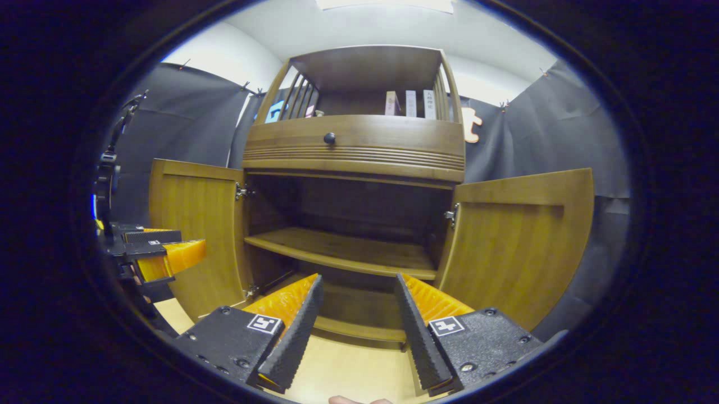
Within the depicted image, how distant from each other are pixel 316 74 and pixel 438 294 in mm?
1052

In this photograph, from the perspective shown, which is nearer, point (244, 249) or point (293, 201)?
point (244, 249)

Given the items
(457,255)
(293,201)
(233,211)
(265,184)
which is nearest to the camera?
(457,255)

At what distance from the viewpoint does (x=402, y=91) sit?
2.337ft

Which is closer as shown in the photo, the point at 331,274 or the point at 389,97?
the point at 389,97

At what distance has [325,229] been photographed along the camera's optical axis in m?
0.759

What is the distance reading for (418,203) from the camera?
678 mm

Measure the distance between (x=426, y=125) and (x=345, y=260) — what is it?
1.334 feet

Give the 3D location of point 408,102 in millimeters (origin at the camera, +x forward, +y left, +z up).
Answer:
(604, -192, 478)

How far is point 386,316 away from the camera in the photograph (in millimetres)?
527

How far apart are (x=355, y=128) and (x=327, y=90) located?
0.711 meters

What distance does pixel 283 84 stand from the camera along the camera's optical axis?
1102 mm

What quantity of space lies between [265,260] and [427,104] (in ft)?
3.112

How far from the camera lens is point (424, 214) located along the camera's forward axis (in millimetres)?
672

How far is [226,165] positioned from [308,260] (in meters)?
1.257

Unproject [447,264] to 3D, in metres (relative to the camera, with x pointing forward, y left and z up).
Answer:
(0.301, -0.167, -0.127)

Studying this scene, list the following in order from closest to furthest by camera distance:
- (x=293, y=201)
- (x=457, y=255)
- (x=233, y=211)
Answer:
1. (x=457, y=255)
2. (x=233, y=211)
3. (x=293, y=201)

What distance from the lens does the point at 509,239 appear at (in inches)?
6.09

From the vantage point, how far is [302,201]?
793mm

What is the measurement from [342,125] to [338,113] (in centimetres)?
56.0

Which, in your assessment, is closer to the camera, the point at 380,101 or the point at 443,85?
the point at 443,85

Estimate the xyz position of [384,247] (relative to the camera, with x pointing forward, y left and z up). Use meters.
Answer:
(0.561, -0.076, -0.152)

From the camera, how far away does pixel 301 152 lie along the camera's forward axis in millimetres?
408
